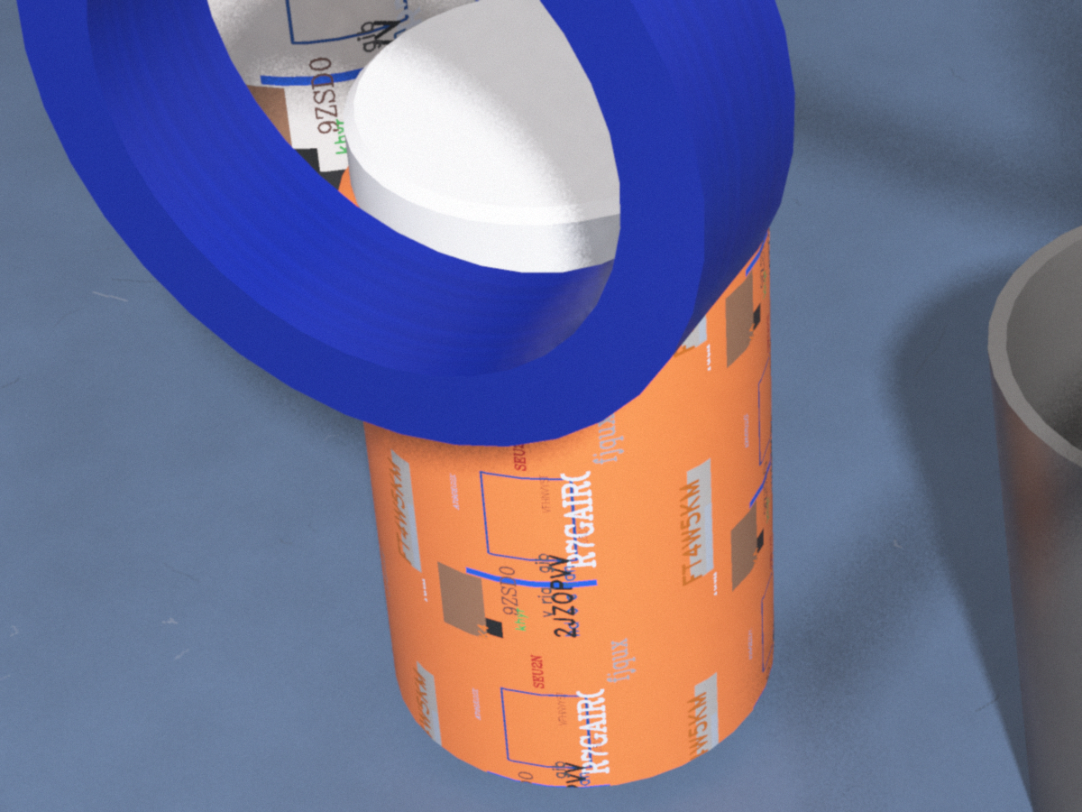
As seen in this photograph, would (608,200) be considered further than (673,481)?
No

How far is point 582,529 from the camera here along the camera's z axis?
515 mm

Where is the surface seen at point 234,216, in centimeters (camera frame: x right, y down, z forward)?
(-4.1, -2.5, 39.2)

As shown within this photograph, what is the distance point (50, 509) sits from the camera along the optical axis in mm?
636

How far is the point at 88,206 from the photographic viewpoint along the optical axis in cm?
72.2

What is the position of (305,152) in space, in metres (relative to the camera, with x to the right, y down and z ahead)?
(-0.052, -0.056, 0.654)

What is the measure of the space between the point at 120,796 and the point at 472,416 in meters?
0.22

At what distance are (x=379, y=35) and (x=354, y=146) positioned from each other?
0.488 feet

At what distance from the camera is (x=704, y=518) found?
525 mm

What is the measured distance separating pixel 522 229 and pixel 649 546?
7.3cm

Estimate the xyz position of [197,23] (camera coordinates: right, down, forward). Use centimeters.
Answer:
(-4.6, -5.1, 39.2)

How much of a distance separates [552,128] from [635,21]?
0.17 metres

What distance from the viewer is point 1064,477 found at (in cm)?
46.9

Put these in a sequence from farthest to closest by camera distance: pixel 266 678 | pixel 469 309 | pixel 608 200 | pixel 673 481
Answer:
pixel 266 678
pixel 673 481
pixel 608 200
pixel 469 309

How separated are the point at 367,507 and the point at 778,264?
0.398 ft

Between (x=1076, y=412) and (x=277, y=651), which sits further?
(x=277, y=651)

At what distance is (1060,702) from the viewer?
1.677ft

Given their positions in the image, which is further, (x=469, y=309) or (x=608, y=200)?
(x=608, y=200)

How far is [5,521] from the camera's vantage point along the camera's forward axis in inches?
24.97

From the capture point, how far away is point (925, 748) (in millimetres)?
568

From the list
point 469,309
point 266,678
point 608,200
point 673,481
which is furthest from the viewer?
point 266,678

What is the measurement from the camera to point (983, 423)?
25.19 inches
